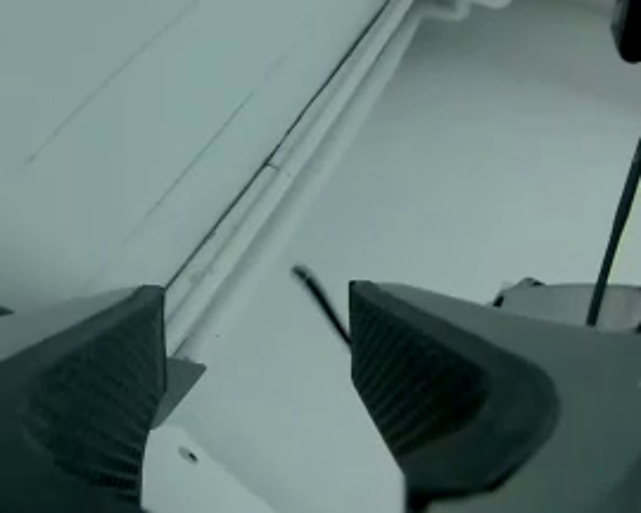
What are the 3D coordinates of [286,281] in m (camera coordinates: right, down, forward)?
(-0.109, 0.082, 1.201)

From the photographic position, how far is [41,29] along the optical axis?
12.98 inches

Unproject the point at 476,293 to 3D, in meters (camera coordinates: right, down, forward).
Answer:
(0.490, 0.134, 1.179)

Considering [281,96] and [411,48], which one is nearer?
[281,96]

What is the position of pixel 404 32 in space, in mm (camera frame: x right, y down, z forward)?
(407, -939, 1351)

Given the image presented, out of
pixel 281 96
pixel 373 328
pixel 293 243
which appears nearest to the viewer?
pixel 373 328

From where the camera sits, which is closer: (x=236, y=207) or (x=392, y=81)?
(x=236, y=207)

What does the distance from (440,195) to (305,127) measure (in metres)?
0.55

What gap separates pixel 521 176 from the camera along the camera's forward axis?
4.149 feet

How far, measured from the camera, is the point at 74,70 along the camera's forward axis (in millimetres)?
413

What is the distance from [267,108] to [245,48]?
0.690ft

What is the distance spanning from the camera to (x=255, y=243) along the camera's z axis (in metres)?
1.12

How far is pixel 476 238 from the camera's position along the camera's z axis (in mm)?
1221

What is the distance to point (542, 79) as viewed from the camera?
1369mm

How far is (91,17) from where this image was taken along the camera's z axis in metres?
0.38

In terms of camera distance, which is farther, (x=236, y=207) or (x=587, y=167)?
(x=587, y=167)

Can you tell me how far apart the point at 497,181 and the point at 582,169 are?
0.37 meters

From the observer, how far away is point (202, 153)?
0.79 meters

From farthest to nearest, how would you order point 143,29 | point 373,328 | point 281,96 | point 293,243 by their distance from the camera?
1. point 293,243
2. point 281,96
3. point 143,29
4. point 373,328

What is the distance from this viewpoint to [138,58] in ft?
1.64

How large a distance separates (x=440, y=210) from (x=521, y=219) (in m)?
0.29

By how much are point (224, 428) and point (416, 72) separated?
151.2cm

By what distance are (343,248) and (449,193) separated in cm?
42.6
